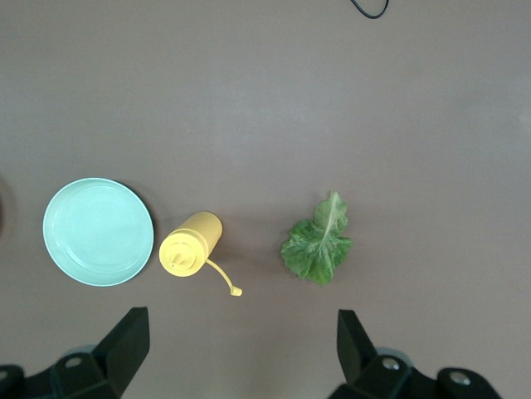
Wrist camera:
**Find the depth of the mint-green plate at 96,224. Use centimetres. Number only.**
58.6

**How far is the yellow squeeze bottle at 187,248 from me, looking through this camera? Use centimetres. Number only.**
41.0

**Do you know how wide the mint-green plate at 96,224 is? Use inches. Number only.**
7.7

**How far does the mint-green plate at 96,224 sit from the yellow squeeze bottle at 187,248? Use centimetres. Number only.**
27.6

